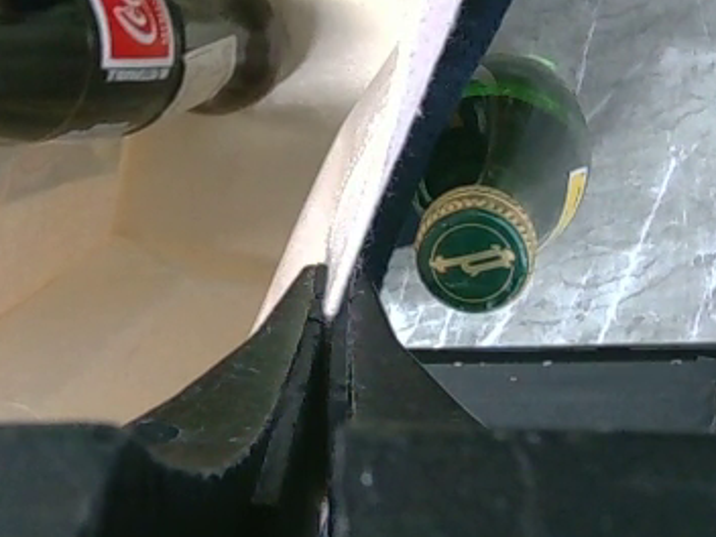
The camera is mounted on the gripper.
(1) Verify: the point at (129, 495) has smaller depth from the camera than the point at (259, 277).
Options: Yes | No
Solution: Yes
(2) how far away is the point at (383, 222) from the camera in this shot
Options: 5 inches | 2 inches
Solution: 5 inches
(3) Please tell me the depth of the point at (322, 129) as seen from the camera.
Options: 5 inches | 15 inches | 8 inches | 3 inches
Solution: 15 inches
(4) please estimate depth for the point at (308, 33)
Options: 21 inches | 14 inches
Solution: 14 inches
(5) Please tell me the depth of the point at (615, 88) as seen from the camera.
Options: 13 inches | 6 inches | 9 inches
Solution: 13 inches
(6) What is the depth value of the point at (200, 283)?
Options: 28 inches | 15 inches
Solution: 15 inches
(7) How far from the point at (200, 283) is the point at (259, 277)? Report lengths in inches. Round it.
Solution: 1 inch.
